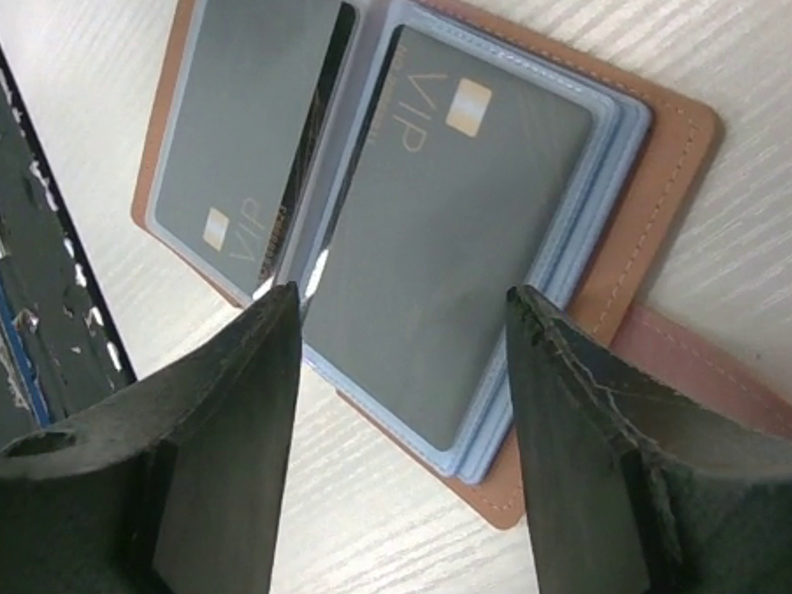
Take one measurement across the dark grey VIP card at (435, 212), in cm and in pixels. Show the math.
Actual span ≈ 8.4 cm
Opposite edges: (360, 386), (499, 69)
Span in pixels = √((499 − 360)² + (386 − 69)²) = 346 px
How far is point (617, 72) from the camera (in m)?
0.15
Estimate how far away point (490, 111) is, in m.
0.16
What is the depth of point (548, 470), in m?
0.10
